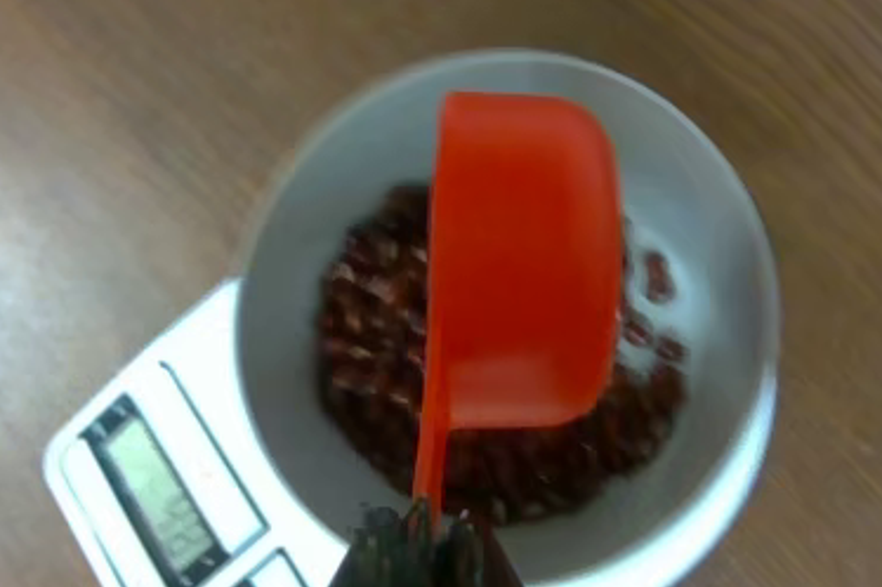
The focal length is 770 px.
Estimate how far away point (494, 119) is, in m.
0.13
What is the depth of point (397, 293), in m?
0.20
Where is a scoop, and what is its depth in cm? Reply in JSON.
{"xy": [527, 222], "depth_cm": 12.1}
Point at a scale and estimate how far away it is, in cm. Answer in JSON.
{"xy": [213, 557], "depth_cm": 23.6}
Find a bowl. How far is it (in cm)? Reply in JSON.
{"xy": [369, 152], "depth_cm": 19.4}
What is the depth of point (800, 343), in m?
0.23
